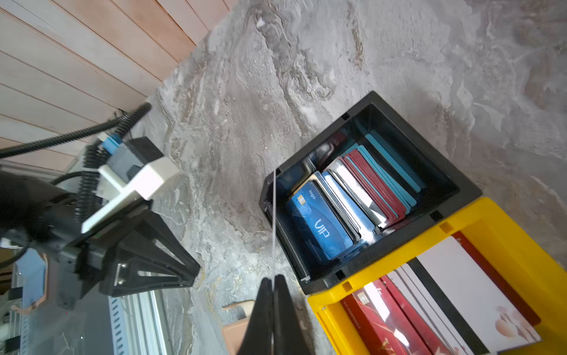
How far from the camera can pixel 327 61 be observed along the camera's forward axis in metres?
0.315

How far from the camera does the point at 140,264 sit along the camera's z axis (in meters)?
0.184

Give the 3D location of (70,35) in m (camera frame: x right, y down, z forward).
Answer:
(-0.405, -0.261, 0.396)

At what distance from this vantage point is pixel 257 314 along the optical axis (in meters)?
0.070

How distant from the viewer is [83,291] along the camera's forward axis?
0.520 feet

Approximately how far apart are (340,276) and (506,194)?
18.6cm

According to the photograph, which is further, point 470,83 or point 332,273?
point 470,83

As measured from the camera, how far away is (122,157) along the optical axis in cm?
16.6

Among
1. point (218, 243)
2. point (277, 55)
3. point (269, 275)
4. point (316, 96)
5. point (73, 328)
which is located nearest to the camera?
point (269, 275)

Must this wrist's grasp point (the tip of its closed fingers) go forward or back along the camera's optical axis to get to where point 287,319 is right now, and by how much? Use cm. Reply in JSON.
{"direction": "back", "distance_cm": 2.8}

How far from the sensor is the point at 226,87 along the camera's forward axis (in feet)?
1.313

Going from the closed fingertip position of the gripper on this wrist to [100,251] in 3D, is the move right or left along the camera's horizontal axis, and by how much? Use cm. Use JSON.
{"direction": "left", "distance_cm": 13.7}

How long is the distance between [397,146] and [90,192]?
30.1cm

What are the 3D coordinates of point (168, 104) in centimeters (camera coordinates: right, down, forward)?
(-24.7, -15.6, 47.1)

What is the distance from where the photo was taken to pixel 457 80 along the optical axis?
0.235 m

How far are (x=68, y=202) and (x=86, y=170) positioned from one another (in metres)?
0.044

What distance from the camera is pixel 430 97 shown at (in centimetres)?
24.4

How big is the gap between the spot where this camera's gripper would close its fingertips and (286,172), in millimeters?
142

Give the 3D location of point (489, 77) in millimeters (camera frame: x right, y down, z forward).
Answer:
(246, -102, 222)

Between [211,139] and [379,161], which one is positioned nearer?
[379,161]

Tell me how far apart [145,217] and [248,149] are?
18.8 centimetres

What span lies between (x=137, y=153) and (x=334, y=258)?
22.6cm

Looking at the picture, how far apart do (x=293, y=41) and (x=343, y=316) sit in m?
0.389

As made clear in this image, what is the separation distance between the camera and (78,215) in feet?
0.564

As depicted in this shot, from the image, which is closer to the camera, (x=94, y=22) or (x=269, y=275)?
(x=269, y=275)

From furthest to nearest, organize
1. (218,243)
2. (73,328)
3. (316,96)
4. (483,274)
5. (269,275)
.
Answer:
(73,328) > (218,243) > (316,96) > (269,275) > (483,274)

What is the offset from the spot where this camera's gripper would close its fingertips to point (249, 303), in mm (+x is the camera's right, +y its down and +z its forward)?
(-33, 123, 193)
